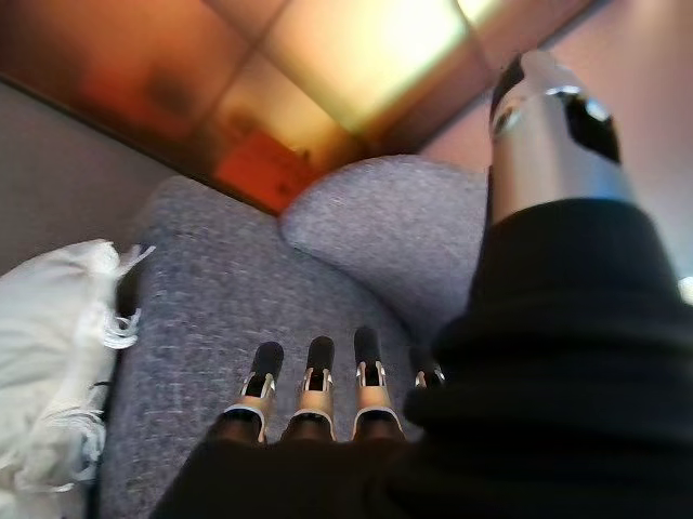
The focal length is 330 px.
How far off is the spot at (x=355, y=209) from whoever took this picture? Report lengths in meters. approx. 0.577 meters
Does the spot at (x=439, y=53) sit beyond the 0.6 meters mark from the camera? yes
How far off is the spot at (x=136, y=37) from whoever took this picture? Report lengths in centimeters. approx. 76.4 centimeters
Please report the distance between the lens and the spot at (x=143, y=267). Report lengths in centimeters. approx. 39.7 centimeters
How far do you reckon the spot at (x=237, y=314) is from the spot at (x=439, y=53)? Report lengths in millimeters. approx. 939 millimeters
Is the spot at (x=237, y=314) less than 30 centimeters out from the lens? no
